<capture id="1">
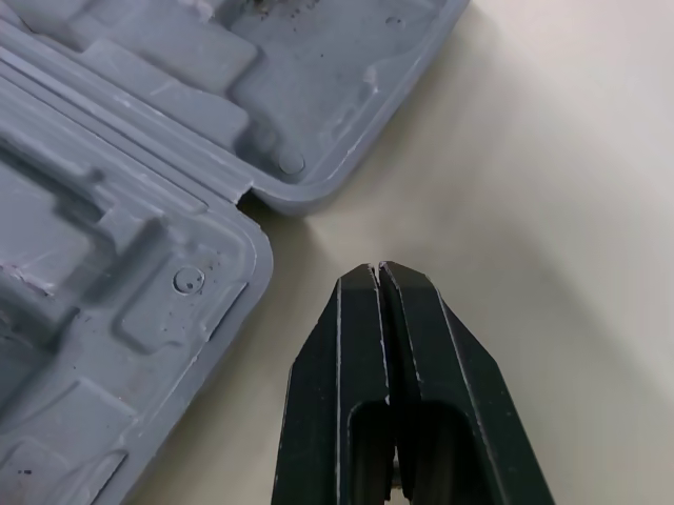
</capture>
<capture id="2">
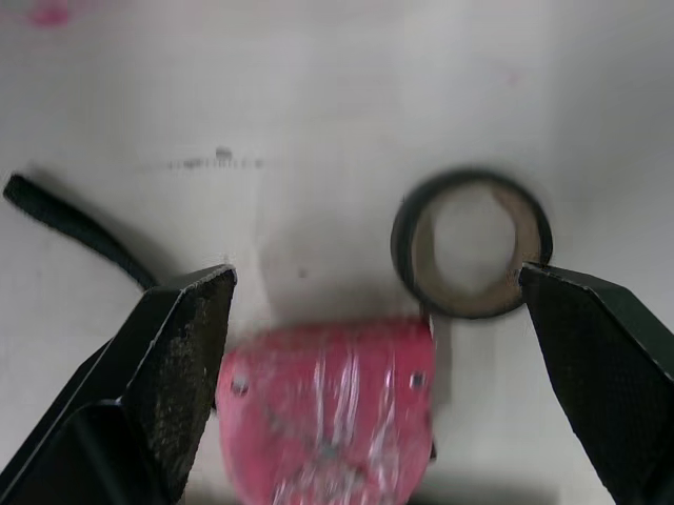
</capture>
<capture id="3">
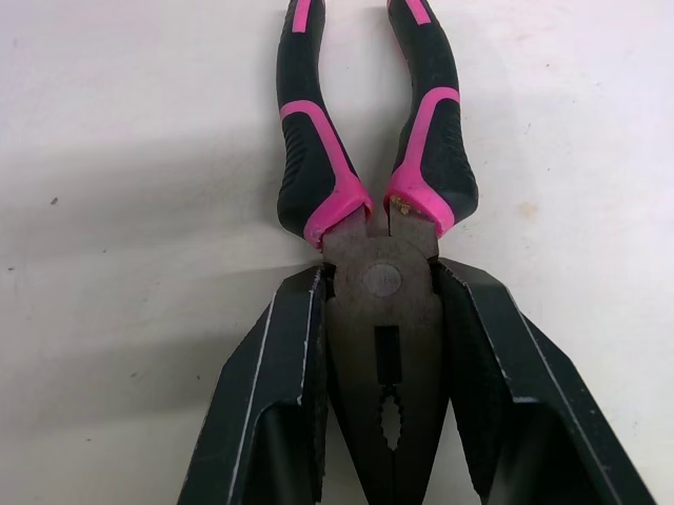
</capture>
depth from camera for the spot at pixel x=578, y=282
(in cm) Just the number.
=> 11
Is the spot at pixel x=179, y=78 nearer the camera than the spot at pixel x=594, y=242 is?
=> No
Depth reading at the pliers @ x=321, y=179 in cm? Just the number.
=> 10
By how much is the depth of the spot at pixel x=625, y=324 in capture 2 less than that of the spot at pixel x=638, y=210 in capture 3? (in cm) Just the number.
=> 5
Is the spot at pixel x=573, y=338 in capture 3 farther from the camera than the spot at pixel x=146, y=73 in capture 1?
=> No
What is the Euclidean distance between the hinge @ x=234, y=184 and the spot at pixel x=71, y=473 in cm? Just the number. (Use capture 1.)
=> 7
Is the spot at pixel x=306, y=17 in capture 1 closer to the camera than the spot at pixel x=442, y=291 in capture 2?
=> No
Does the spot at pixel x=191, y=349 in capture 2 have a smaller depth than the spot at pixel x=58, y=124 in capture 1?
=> Yes
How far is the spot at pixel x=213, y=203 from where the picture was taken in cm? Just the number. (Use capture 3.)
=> 12
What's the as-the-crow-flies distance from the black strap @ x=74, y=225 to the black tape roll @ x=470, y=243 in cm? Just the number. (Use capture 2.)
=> 11
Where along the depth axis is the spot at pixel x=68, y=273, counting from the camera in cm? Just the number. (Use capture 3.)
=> 11
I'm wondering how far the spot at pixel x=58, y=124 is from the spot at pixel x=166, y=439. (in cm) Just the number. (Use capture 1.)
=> 9
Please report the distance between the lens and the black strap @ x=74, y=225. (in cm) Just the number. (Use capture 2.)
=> 11
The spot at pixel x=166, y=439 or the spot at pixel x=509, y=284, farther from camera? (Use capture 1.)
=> spot at pixel x=509, y=284
